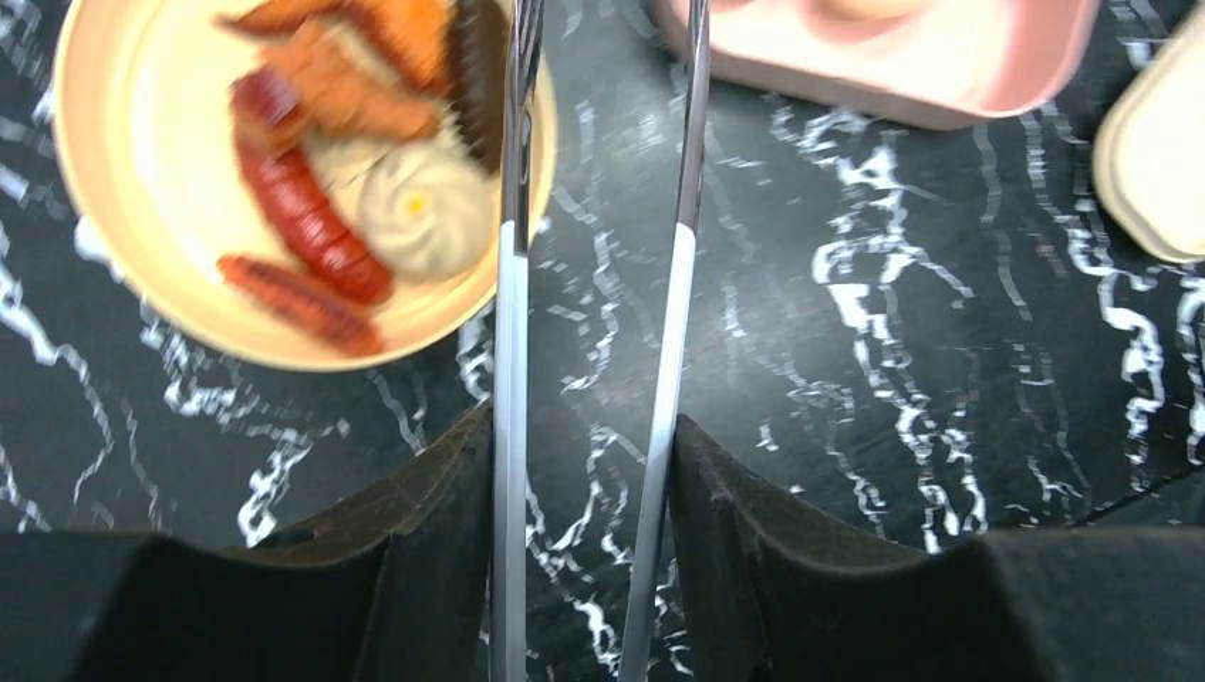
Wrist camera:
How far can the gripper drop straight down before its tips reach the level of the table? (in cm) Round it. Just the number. 16
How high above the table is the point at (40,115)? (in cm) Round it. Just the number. 0
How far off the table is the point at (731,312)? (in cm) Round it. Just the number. 0
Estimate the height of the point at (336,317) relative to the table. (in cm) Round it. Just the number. 4
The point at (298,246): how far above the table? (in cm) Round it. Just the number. 3
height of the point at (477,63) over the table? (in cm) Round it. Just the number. 4
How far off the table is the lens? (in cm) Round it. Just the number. 30
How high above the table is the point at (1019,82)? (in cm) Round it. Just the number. 2
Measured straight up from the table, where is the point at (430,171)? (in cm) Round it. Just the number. 4
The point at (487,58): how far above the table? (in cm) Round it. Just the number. 4
